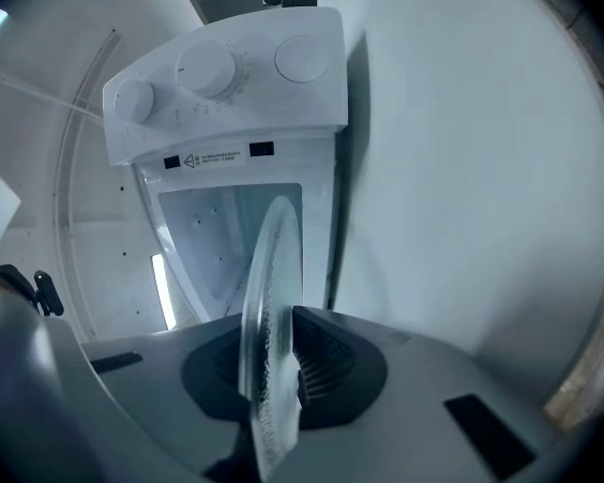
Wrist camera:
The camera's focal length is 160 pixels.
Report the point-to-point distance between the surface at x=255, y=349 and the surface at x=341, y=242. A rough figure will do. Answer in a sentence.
From the surface at x=255, y=349 to the surface at x=341, y=242 it is 15cm.
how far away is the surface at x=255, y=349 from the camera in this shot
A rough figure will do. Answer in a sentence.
The distance from the camera to the surface at x=255, y=349 is 7cm.
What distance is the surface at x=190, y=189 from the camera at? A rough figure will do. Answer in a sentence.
Looking through the camera, the surface at x=190, y=189 is about 14cm away.
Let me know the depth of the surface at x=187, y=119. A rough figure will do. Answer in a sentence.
The camera is separated from the surface at x=187, y=119 by 8cm.
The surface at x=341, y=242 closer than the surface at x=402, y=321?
no
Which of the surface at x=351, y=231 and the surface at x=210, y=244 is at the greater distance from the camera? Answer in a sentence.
Depth comparison of the surface at x=351, y=231 and the surface at x=210, y=244: the farther is the surface at x=210, y=244.
